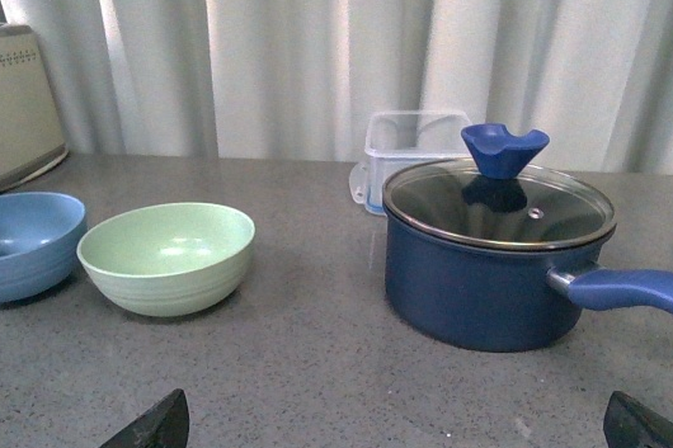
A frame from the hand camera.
Which is more near to the fingers, the dark navy pot at 497,272 or the green bowl at 166,251?
The dark navy pot — that one's closer.
